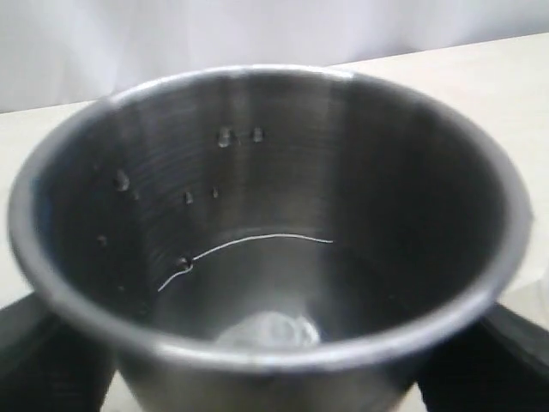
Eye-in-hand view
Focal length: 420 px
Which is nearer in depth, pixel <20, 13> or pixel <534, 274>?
Pixel <534, 274>.
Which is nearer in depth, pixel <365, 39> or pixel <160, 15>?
Pixel <160, 15>.
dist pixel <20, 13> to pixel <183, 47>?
About 5.0 inches.
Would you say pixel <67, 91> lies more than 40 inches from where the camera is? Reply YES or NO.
NO.
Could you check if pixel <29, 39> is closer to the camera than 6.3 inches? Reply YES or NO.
NO.
